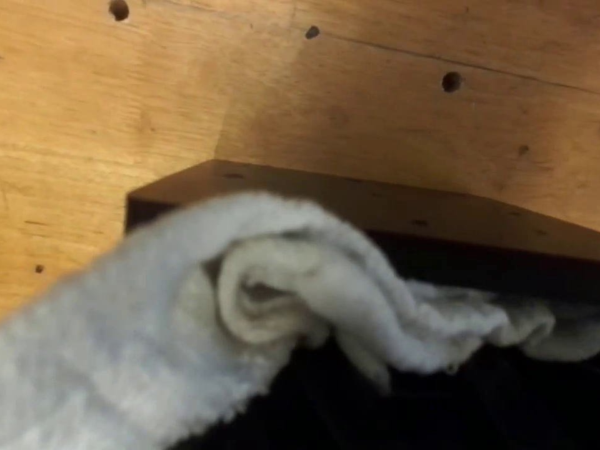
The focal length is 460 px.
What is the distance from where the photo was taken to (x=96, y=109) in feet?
0.715

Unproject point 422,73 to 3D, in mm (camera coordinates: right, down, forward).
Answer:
(58, -72, 221)

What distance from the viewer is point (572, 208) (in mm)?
238

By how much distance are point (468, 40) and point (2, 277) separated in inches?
10.26

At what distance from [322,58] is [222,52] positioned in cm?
4.8

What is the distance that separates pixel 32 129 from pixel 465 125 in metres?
0.211

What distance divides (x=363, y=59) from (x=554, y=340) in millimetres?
157

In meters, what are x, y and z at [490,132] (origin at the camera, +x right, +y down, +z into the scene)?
(0.092, -0.045, 0.228)

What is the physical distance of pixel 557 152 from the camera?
0.761 ft

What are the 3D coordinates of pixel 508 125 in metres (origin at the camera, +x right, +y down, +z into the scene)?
(0.101, -0.048, 0.228)

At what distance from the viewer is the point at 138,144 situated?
0.222 metres

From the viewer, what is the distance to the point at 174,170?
0.225m

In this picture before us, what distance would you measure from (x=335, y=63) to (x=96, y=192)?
0.133 meters

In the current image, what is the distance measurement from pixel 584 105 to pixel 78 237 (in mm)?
258

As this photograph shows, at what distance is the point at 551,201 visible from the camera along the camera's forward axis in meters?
0.237

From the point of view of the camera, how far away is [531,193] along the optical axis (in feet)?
0.772

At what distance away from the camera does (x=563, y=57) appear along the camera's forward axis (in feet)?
0.731

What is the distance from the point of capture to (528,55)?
0.222 metres
